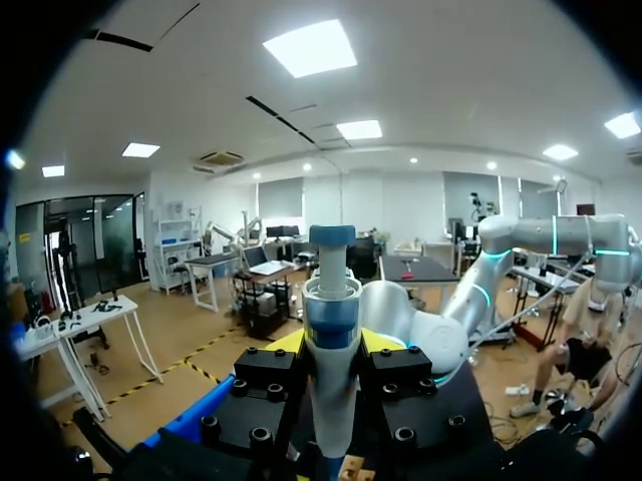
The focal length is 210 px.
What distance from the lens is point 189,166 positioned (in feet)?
11.899

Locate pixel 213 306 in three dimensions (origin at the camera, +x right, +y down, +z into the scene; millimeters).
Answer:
(-1761, 838, 2765)

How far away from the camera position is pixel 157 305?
106.50 inches

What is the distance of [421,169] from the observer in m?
4.650

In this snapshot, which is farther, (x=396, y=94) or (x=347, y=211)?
(x=347, y=211)

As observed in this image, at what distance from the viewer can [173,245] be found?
3443 mm

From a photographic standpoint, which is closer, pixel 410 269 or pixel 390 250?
pixel 410 269

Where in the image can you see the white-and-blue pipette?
(330,291)

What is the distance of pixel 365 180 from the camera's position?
5068 mm

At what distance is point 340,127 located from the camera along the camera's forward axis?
262.8 cm

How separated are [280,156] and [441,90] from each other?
3.309 metres

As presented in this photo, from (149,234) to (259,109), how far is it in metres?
3.524

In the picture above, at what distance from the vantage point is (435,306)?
9.283 ft

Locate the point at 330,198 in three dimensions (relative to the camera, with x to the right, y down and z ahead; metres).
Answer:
(-0.013, -1.355, 5.525)

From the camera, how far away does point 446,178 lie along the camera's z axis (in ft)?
14.945

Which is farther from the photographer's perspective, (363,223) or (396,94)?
(363,223)

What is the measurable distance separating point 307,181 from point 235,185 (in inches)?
83.69

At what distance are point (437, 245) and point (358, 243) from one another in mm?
2427
